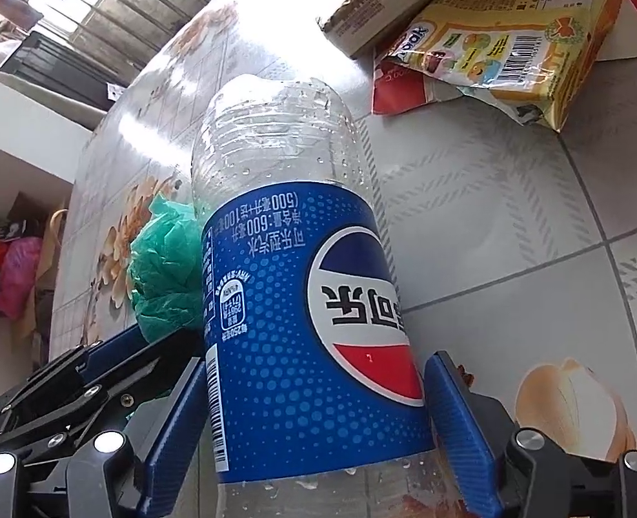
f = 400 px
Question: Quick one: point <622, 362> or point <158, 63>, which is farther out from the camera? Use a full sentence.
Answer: Between point <622, 362> and point <158, 63>, the one that lies farther from the camera is point <158, 63>.

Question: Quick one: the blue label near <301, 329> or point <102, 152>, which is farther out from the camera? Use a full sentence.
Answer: Between the blue label near <301, 329> and point <102, 152>, the one that lies farther from the camera is point <102, 152>.

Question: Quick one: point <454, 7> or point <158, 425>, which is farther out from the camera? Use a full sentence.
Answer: Between point <454, 7> and point <158, 425>, the one that lies farther from the camera is point <454, 7>.

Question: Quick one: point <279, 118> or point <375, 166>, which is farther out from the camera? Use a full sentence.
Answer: Between point <279, 118> and point <375, 166>, the one that lies farther from the camera is point <375, 166>.

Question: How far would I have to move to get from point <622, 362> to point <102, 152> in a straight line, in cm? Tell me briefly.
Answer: Measured in 3D, the distance from point <622, 362> to point <102, 152> is 60.7cm.

